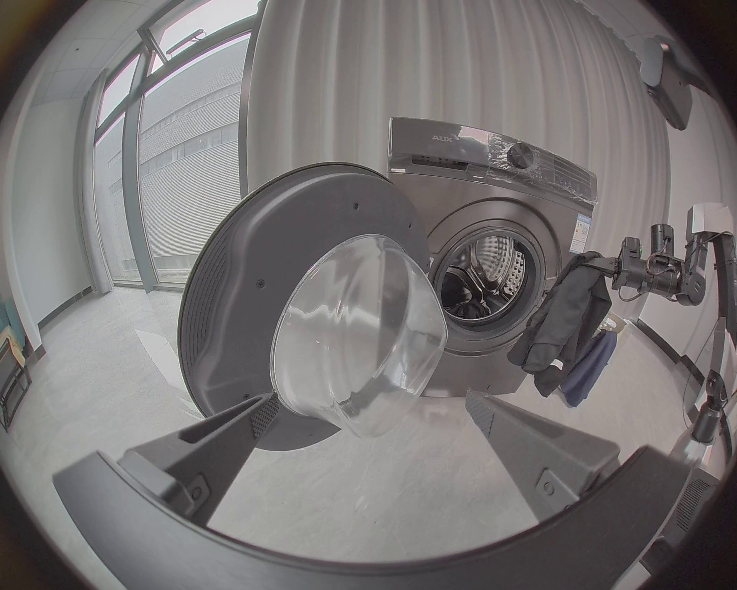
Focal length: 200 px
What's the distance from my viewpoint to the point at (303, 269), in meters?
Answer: 0.184
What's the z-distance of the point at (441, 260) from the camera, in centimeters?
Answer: 46.3
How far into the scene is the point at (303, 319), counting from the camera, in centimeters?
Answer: 19.8
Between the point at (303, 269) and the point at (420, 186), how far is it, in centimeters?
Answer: 33.6
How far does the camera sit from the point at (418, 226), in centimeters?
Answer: 32.9
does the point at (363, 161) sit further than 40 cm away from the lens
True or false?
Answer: True
